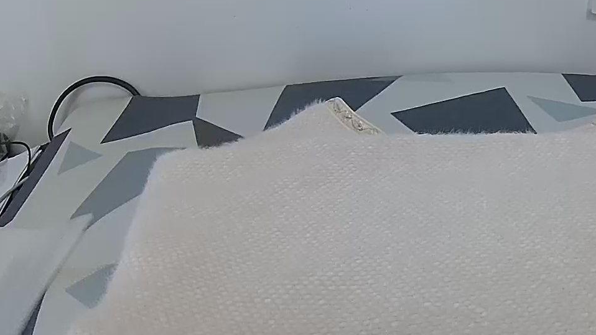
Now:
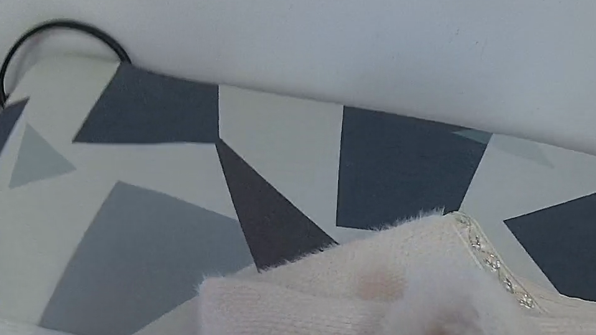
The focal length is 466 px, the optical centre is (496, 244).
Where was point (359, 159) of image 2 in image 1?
[289, 105]
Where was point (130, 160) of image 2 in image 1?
[136, 141]
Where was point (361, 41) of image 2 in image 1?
[286, 35]
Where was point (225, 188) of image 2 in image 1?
[193, 137]
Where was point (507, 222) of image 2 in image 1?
[396, 113]
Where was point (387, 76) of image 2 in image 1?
[312, 55]
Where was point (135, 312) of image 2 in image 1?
[123, 199]
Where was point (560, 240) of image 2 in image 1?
[442, 117]
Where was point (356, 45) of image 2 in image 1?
[284, 39]
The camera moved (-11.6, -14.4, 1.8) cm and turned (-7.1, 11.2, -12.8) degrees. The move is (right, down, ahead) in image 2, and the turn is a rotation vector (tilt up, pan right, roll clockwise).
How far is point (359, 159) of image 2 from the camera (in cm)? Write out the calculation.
Same point in image 1: (289, 105)
Lens distortion: too large to triangulate
Depth by eye ~ 27.2 cm
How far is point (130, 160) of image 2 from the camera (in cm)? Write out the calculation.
Same point in image 1: (136, 141)
Lens distortion: too large to triangulate
Depth by eye ~ 20.4 cm
